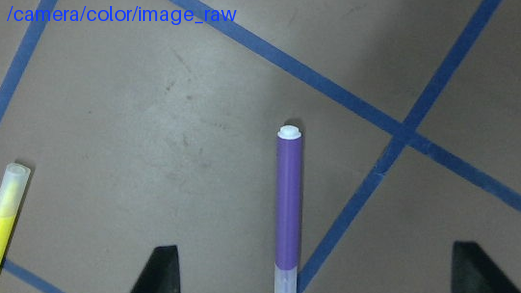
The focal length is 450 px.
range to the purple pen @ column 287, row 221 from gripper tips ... 142mm.
